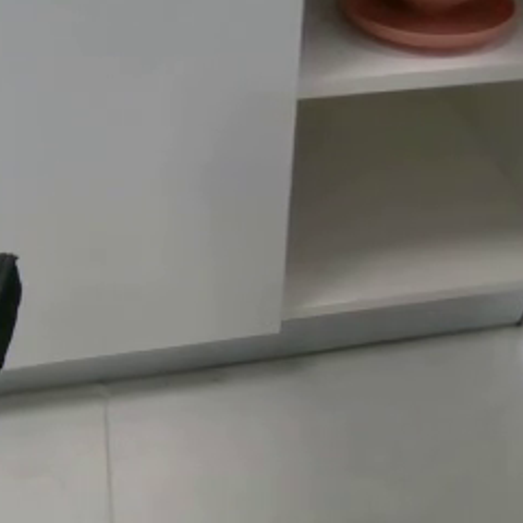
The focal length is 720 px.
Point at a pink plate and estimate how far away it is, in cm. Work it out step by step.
Location: (467, 27)
Opposite edges: (340, 4), (513, 24)
Span in pixels = sqrt((513 - 340)^2 + (24 - 4)^2) = 174 px
Actual span ≈ 16.5 cm
Distance = focal length * actual span / span in pixels = 720 * 16.5 / 174 = 68.3 cm
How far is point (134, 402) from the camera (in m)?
0.897
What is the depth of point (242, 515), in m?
0.801
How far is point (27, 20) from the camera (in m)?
0.537
